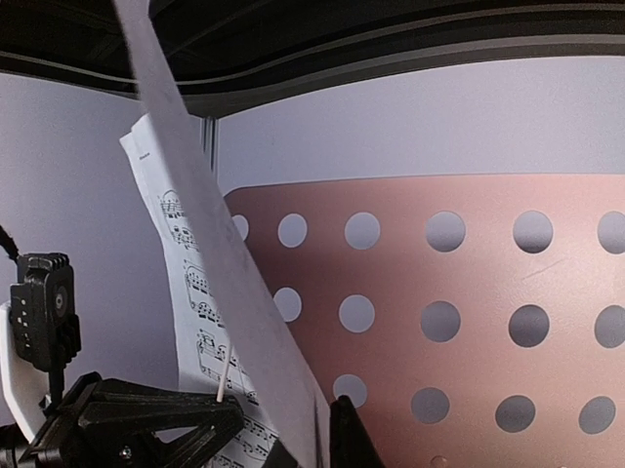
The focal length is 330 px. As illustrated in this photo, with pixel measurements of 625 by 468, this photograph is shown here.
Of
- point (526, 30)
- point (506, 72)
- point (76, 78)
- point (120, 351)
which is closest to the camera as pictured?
point (506, 72)

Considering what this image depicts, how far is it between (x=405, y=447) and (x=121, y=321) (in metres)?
0.602

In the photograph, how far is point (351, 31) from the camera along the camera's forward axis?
2163 mm

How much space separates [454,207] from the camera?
6.01 inches

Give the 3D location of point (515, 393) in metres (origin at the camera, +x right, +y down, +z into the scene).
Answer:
(0.090, 0.074, 0.120)

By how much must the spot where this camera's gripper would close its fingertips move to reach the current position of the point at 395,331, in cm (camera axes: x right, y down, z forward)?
(3.7, -0.5, 6.4)

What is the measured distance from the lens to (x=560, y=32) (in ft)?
5.651

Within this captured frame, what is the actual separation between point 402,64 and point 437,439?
103.51 inches

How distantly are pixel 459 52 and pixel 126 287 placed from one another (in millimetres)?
2560

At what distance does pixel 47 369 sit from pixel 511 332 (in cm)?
21.1

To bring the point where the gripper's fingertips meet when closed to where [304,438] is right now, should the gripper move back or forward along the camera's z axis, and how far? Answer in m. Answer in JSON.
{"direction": "back", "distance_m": 0.020}

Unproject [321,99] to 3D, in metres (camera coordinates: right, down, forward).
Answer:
(0.008, -0.254, 0.605)

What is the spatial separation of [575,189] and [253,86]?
3.010 meters

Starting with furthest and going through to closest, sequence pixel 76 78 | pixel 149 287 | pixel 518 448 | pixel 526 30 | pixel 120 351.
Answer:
1. pixel 76 78
2. pixel 526 30
3. pixel 149 287
4. pixel 120 351
5. pixel 518 448

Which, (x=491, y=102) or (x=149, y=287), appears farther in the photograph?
(x=149, y=287)

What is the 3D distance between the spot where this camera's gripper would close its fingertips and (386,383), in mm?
73

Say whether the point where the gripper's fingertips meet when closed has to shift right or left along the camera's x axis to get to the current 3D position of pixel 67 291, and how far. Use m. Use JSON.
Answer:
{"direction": "left", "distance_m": 0.123}

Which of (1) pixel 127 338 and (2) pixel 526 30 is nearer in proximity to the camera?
(1) pixel 127 338

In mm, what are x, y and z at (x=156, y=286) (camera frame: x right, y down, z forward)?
(-339, 115, 639)

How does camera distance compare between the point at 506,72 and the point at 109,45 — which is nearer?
the point at 506,72

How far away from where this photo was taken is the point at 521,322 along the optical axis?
12.6 centimetres

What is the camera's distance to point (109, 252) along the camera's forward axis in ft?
1.787

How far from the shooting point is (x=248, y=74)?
262.0 centimetres

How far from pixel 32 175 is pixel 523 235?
63.9 centimetres

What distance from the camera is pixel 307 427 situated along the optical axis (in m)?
0.076

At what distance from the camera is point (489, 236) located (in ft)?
0.461

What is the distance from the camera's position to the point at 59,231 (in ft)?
1.486
